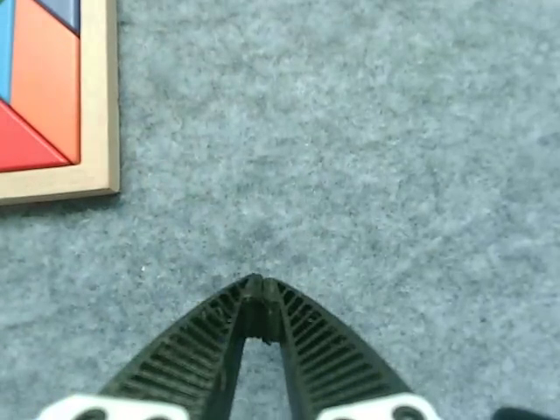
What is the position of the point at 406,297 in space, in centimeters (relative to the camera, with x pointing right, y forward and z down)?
(3.9, 13.3, 2.9)

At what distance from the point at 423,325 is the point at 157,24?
0.148 m

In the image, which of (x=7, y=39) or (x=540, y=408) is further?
(x=7, y=39)

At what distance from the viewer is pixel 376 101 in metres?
0.144

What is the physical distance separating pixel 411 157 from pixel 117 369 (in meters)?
0.126

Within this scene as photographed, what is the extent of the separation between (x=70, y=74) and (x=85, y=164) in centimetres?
3.4

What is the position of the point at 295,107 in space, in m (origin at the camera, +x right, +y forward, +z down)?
(0.002, 0.146, -0.038)

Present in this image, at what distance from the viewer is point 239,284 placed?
11.9 cm

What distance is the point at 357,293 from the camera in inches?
5.26

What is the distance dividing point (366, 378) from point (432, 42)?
12.2cm

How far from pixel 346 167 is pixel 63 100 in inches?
4.13

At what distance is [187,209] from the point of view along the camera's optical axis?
0.142 metres

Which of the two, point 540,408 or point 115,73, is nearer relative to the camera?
point 540,408

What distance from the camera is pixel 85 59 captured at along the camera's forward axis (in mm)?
145

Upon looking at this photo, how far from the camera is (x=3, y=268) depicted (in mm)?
143

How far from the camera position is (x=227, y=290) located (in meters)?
0.115

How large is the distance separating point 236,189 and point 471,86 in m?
0.093

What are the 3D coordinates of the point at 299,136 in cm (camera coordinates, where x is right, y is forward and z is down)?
(0.4, 14.4, -2.7)

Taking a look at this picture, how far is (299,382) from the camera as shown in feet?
0.273

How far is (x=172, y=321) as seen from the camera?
0.136 metres
